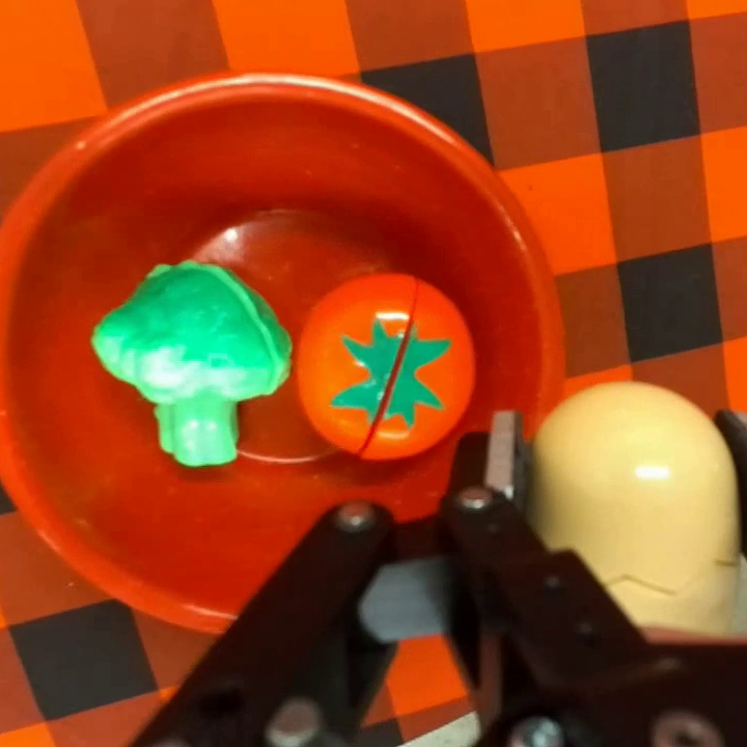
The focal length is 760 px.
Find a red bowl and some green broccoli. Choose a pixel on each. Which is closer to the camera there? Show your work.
Red bowl: at (284, 177), depth ~ 24.4 cm
Green broccoli: at (192, 340), depth ~ 21.7 cm
Depths: 21.7 < 24.4
Closer: green broccoli
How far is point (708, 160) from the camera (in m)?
0.287
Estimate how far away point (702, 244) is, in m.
0.294
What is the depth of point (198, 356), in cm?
21.7
